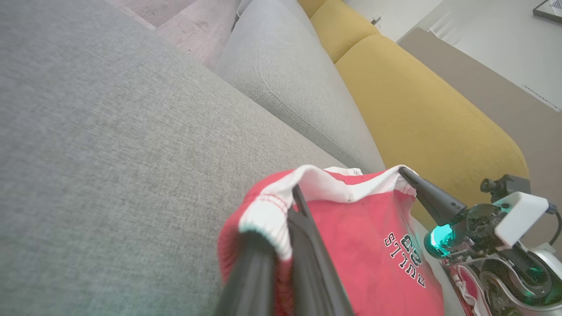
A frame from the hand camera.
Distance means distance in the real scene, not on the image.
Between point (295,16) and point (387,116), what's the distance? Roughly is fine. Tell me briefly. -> Roughly 30 in.
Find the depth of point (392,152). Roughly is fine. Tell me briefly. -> 31 in from the camera.
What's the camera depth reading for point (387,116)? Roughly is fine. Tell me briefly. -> Close to 35 in.
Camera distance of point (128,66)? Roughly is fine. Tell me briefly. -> Depth: 6 in.
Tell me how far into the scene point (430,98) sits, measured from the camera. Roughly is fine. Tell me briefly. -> Roughly 30 in.
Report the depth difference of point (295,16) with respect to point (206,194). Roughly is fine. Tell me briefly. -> By about 40 in.
